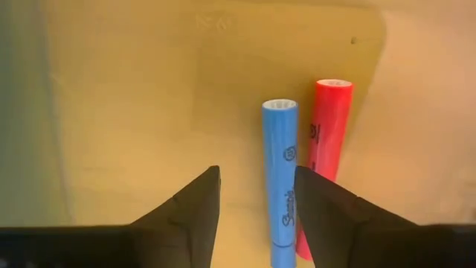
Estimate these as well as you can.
From the hand's current position, the red marker located at (332,100) is to the right.
To aim the arm at the blue marker located at (280,109), jog it 1.1 cm to the right and 2.7 cm up.
The fingertips would come level with the blue marker located at (280,109) after a forward move of 1.7 cm.
Along the camera's viewing axis, the red marker located at (332,100) is 11.7 cm out.
Aligning the fingers with the red marker located at (332,100), as seen in the wrist camera, takes a vertical move of 3.1 cm up.
